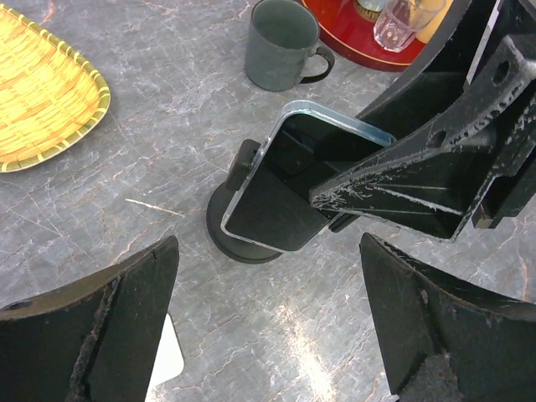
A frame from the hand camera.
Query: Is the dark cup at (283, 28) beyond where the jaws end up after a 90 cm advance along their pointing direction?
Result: No
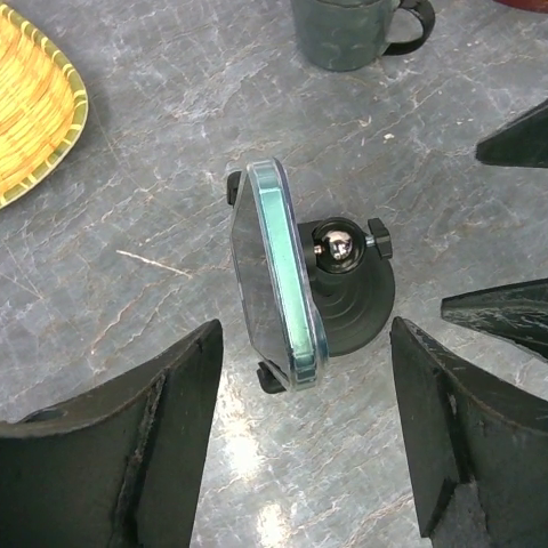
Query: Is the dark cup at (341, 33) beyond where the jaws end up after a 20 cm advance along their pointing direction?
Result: Yes
